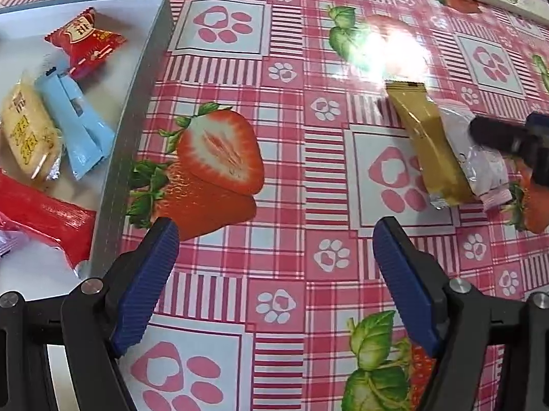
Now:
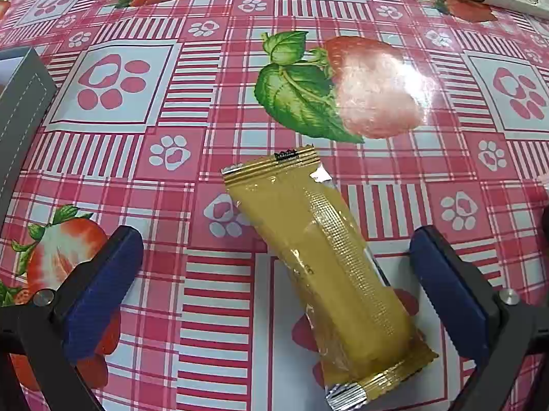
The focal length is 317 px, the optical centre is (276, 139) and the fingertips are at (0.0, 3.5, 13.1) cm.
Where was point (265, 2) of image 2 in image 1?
out of view
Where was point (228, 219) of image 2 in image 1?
[325, 111]
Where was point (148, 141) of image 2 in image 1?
[265, 65]
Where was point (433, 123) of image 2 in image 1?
[434, 73]
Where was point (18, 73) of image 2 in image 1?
[163, 6]
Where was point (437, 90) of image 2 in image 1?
[436, 55]
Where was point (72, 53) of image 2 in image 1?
[176, 1]
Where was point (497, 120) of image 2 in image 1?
[474, 77]
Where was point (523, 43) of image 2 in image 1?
[499, 32]
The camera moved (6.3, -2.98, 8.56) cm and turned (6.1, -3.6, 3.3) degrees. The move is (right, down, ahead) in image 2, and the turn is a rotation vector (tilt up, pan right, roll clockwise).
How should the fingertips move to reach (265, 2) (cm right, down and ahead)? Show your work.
In image 1: out of view, so can't triangulate
Depth ≈ 20.7 cm
Right of the camera ≈ -0.8 cm
Down from the camera ≈ -9.6 cm
From the fingertips = (right, down, depth) - fingertips = (-0.8, -9.6, 20.7) - (0.0, 3.5, 13.1) = (-0.8, -13.1, 7.6) cm
Would the fingertips close on that exact spot? no
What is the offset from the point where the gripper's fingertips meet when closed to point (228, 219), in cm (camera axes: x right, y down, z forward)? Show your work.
In image 1: (325, 111)
Lens distortion: small
With the camera's turn undone = (325, 111) rotated by (-6.1, 3.6, -3.3) degrees = (345, 141)
Parallax in x = 345 - 228 = 117 px
Pixels from centre = 345 - 276 = 69 px
Depth = (focal length * move right - pixels from centre * move ahead) / parallax = (317 * 6.3 - 69 * 8.56) / 117 = (1997.1 - 590.64) / 117 = 1406.46 / 117 = 12.0 cm
Right of the camera = (x - centre x) * depth / focal length = (228 - 276) * 12.0 / 317 = -1.8 cm
Down from the camera = (y - centre y) * depth / focal length = (219 - 139) * 12.0 / 317 = 3.0 cm
From the fingertips = (right, down, depth) - fingertips = (-1.8, 3.0, 12.0) - (0.0, 3.5, 13.1) = (-1.8, -0.5, -1.1) cm
Would the fingertips close on that exact spot? yes
